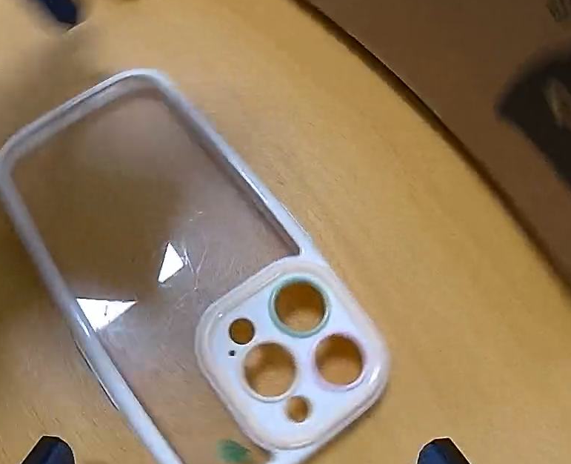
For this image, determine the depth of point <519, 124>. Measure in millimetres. approximately 158 millimeters
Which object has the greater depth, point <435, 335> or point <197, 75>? point <197, 75>
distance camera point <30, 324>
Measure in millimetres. approximately 144 millimeters
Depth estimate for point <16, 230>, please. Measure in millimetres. approximately 158 millimeters
